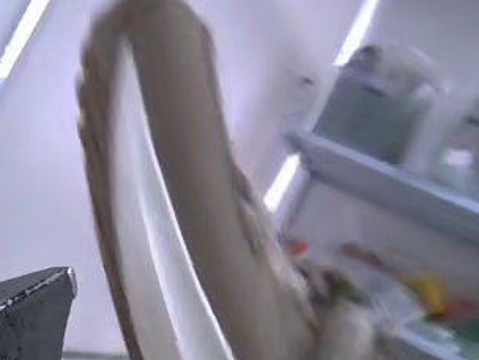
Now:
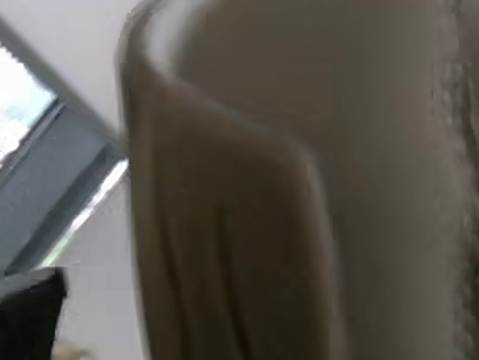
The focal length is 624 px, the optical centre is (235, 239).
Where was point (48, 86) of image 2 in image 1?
out of view
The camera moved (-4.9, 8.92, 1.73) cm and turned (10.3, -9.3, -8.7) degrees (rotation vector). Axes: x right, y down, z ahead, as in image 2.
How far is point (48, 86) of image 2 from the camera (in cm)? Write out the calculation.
In image 1: out of view, so can't triangulate
Estimated depth: about 92.3 cm
